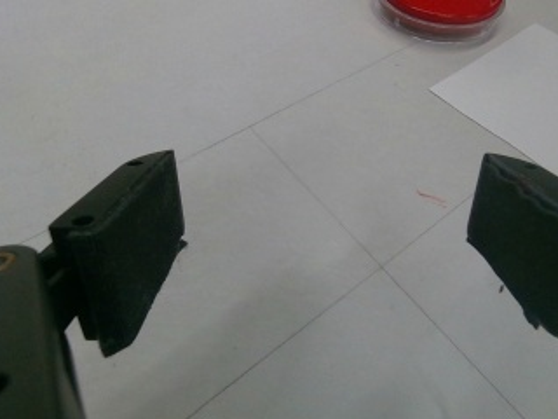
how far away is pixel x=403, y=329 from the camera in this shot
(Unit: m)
0.130 m
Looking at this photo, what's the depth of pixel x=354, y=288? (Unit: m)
0.139 m
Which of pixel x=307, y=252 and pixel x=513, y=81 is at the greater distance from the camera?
pixel x=513, y=81
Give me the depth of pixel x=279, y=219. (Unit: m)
0.156 m
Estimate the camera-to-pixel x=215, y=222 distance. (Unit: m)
0.155 m
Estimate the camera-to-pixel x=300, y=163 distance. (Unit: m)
0.172 m
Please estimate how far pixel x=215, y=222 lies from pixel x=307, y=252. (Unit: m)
0.039 m
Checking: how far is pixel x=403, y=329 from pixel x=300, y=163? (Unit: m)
0.082 m
